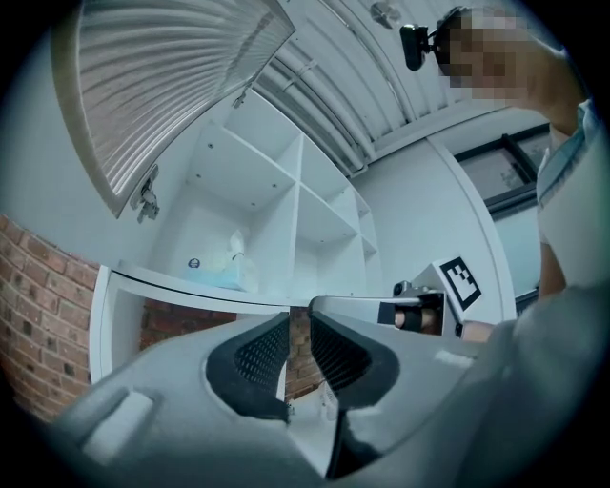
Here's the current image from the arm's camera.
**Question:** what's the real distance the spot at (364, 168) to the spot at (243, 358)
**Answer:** approx. 1.632 metres

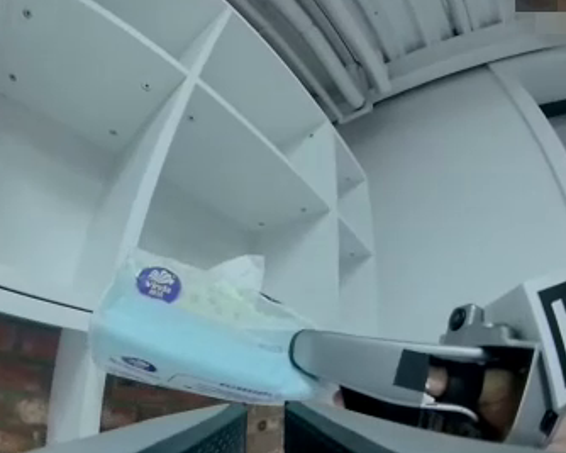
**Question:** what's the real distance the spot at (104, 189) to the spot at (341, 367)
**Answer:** approx. 0.490 metres

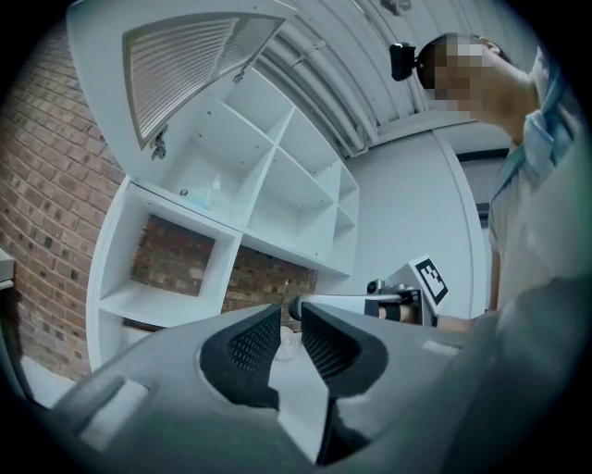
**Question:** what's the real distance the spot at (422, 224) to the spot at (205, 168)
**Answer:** approx. 1.350 metres

